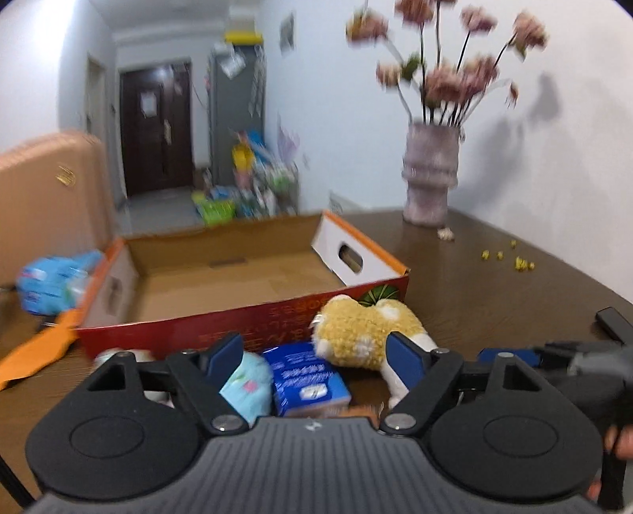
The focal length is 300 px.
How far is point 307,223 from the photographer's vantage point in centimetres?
47.2

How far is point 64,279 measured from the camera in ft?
0.951

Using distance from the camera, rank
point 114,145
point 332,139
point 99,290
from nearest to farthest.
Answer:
point 99,290, point 332,139, point 114,145

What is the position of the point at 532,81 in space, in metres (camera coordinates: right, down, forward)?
(0.512, -0.429, 0.451)

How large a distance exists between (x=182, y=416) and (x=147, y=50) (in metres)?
5.017

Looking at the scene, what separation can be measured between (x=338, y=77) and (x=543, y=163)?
1.152m

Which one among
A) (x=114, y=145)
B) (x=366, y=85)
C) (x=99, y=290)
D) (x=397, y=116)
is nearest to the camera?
(x=99, y=290)

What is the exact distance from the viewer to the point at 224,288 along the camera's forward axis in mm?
381

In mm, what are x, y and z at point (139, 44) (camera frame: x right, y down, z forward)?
(-2628, -3296, 2902)

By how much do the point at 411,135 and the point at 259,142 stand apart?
2.354 m

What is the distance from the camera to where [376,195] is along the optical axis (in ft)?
3.991

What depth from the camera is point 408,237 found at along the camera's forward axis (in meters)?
0.568

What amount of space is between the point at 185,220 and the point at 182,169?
5.382 feet

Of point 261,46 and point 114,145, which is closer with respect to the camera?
point 261,46

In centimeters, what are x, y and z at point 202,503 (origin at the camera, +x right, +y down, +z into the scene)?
(-1.9, 4.0, 3.4)

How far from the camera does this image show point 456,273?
435mm

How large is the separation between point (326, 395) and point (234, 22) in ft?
12.865

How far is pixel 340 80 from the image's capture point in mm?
1286

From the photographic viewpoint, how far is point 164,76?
3.348 metres

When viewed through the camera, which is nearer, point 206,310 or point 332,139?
point 206,310

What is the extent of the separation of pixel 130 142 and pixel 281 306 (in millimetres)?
4713

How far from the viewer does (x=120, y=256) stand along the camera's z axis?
344 mm

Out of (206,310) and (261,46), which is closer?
(206,310)
